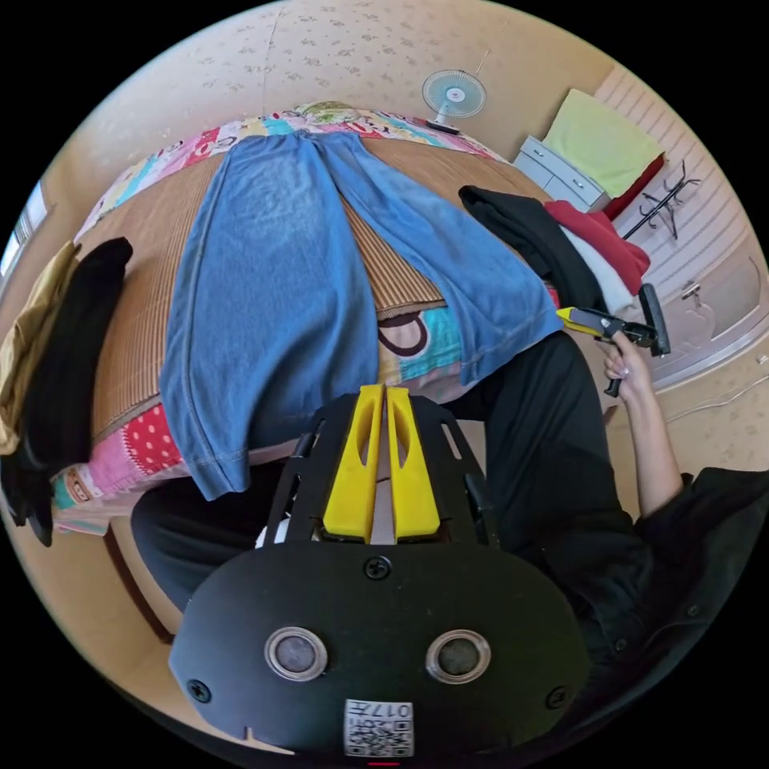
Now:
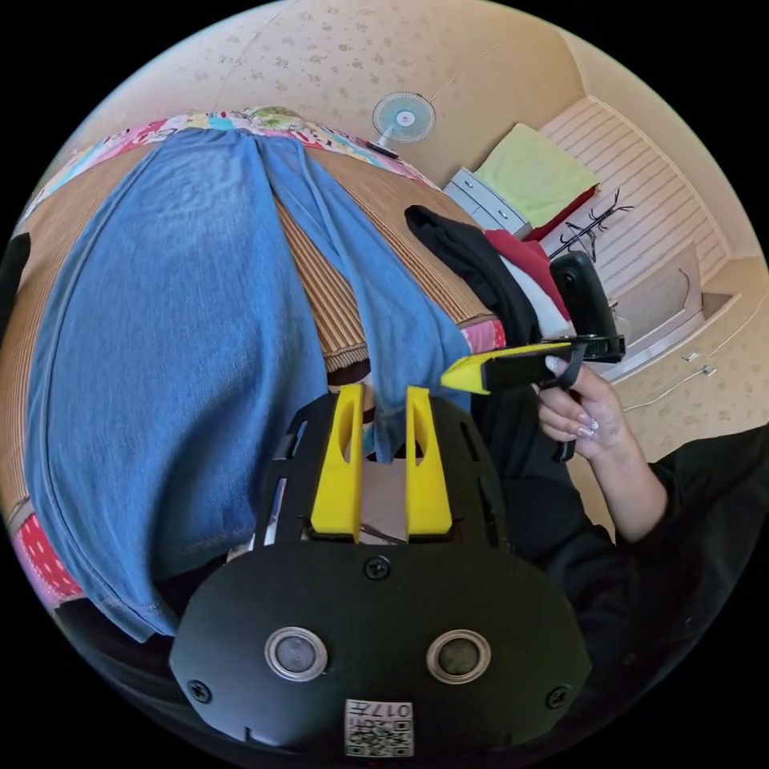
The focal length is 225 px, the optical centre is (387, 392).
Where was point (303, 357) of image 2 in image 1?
[362, 310]
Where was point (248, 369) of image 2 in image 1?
[328, 316]
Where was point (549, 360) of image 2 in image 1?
moved
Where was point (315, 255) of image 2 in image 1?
[375, 242]
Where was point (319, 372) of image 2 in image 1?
[372, 319]
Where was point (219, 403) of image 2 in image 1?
[310, 333]
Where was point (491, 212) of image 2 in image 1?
[566, 181]
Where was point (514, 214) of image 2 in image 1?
[589, 183]
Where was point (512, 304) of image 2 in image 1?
[565, 274]
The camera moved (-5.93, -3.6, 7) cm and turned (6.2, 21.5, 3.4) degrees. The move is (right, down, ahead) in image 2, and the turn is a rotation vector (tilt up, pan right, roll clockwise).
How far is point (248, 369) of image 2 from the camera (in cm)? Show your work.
Match in image 1: (328, 316)
Lens distortion: too large to triangulate
Depth by eye: about 11.9 cm
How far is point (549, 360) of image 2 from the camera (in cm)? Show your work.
Match in image 1: it moved, so can't triangulate
Depth by eye: about 12.8 cm
